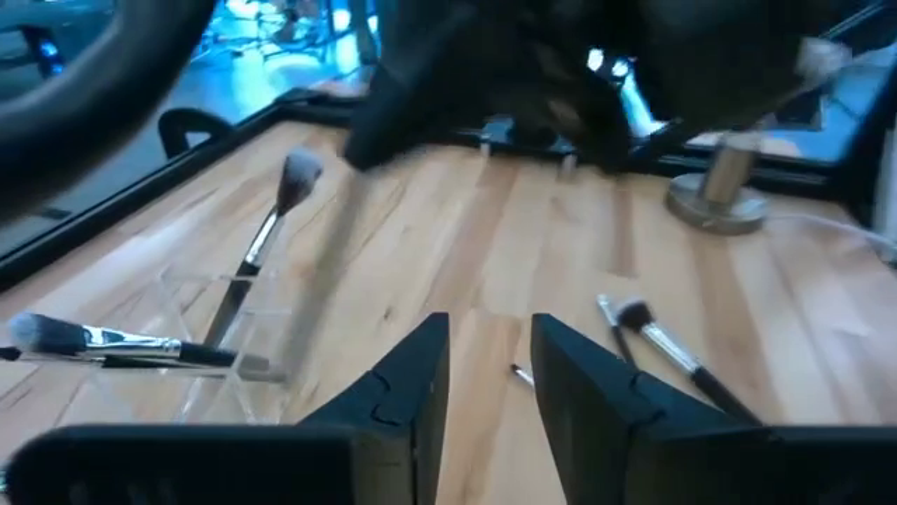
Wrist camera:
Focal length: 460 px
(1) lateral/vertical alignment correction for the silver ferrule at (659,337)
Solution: Right 14.2 cm / down 11.3 cm.
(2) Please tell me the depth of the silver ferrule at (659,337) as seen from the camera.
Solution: 33.3 cm.
